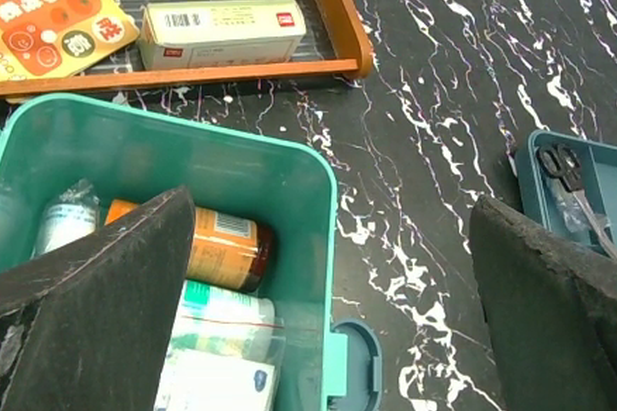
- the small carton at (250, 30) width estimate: 4.5 centimeters
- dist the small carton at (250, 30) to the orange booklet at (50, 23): 14.1 centimeters
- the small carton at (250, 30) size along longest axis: 11.8 centimeters
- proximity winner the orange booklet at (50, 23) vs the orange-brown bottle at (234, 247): The orange-brown bottle
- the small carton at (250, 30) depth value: 39.9 centimeters
